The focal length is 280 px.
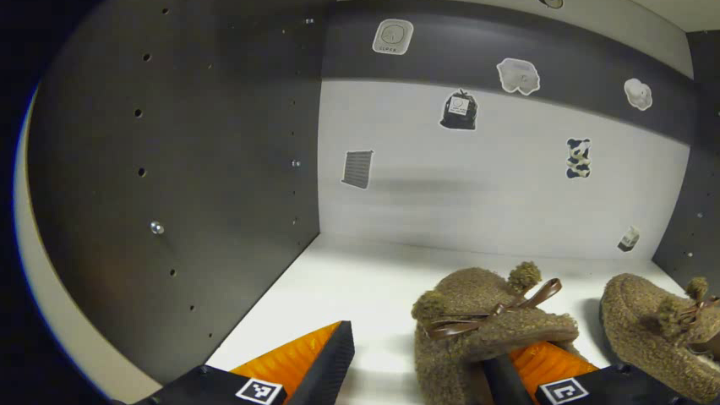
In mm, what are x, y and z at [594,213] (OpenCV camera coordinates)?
(282, 15, 239)

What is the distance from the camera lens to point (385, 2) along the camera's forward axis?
8.19 inches

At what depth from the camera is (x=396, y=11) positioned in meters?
0.210

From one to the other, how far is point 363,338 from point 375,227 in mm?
168

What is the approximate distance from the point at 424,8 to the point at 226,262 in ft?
1.007

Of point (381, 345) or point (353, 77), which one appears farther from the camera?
point (353, 77)

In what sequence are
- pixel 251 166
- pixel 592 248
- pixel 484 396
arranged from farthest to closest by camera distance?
pixel 592 248 > pixel 251 166 > pixel 484 396

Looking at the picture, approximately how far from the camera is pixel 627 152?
19.5 cm

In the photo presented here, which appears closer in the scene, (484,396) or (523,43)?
(484,396)

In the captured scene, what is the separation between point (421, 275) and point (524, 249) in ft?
0.484

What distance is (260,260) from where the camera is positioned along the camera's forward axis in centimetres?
21.2

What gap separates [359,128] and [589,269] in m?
0.338

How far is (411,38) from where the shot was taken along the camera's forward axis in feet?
0.722

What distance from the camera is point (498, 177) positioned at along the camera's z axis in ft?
0.846

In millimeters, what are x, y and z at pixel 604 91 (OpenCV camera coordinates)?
(255, -142, 178)

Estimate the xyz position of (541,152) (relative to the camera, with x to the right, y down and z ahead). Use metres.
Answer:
(0.187, -0.061, 0.233)

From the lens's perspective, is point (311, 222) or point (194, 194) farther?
point (311, 222)

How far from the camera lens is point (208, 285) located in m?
0.149

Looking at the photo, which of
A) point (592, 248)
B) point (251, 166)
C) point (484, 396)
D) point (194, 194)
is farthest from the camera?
point (592, 248)

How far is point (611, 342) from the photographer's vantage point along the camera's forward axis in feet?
0.347

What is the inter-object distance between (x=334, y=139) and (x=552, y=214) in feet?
0.884

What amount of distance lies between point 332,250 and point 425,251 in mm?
105

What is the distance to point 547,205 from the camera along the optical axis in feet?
0.834
